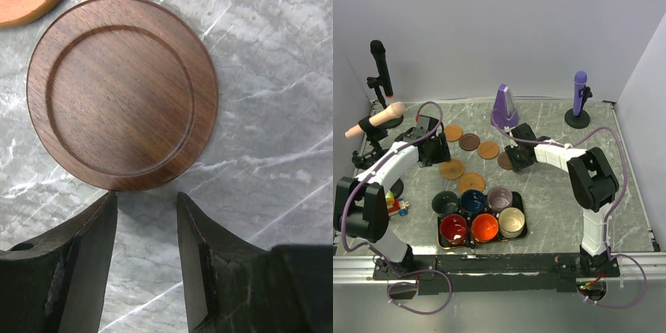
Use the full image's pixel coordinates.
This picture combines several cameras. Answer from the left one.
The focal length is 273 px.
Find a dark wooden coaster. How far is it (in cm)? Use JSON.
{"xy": [123, 93], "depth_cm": 12.4}
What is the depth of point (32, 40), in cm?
12.4
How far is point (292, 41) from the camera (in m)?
0.12
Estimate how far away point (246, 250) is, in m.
0.07
